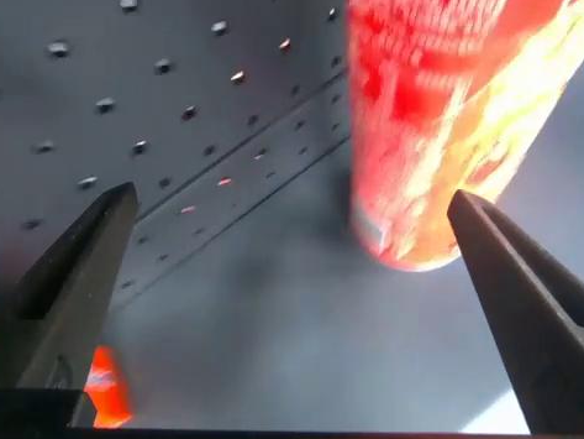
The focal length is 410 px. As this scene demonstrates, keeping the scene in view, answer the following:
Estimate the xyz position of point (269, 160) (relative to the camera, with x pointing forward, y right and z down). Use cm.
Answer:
(20.5, -1.1, -3.0)

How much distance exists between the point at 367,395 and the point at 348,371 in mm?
13

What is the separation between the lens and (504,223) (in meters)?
0.10

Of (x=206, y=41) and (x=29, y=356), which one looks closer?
(x=29, y=356)

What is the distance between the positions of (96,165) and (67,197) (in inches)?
0.63

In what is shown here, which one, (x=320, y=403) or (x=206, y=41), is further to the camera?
(x=320, y=403)

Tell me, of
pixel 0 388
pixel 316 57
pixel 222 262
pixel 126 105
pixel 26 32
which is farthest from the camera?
pixel 222 262

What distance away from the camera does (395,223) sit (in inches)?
6.79

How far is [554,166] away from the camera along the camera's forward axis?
0.23 meters

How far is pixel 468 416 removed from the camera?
0.18 meters

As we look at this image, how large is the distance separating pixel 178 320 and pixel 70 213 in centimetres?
8.9

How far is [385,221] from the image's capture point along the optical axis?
0.18 metres

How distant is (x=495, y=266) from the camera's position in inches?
3.98

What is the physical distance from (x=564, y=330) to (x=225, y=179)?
0.485 feet

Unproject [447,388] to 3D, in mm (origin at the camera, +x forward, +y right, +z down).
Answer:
(185, 69, 76)

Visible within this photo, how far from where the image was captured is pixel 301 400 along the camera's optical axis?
0.618 feet

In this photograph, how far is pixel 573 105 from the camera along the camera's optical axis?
247mm

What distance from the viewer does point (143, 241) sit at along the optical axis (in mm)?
186

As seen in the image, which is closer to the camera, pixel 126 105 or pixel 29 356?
pixel 29 356

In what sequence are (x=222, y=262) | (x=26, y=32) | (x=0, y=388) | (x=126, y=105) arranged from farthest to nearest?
(x=222, y=262) > (x=126, y=105) > (x=26, y=32) > (x=0, y=388)

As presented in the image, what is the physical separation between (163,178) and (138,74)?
0.05 m

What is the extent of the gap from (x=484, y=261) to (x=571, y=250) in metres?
0.14

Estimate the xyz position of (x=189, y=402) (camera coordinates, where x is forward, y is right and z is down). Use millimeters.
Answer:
(192, -49, 88)
